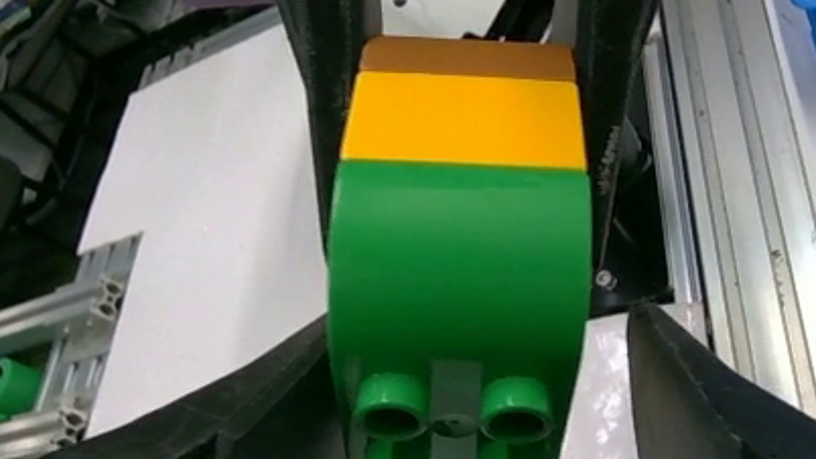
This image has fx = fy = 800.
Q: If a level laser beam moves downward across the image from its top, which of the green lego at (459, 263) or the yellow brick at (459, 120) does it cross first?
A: the yellow brick
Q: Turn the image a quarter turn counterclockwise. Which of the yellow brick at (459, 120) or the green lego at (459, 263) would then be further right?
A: the green lego
